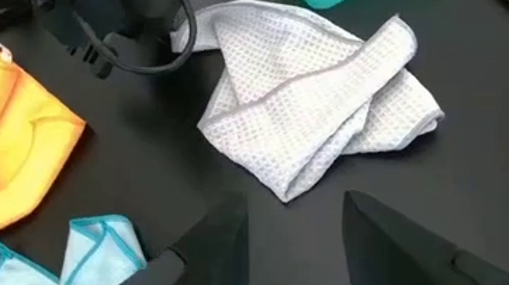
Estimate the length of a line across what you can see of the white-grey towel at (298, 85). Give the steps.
Real size ≈ 22.4 cm
Edges: (199, 122), (417, 42)
Apparent size = √((417 − 199)² + (122 − 42)²) = 232 px
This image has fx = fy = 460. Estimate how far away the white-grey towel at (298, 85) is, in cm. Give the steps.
Depth = focal length × real size / apparent size = 460 × 22.4 / 232 = 44.4 cm
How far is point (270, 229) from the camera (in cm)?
40.4
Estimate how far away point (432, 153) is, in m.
0.41
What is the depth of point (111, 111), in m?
0.51
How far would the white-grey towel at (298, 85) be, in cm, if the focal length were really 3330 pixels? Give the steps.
Depth = focal length × real size / apparent size = 3330 × 22.4 / 232 = 321.5 cm
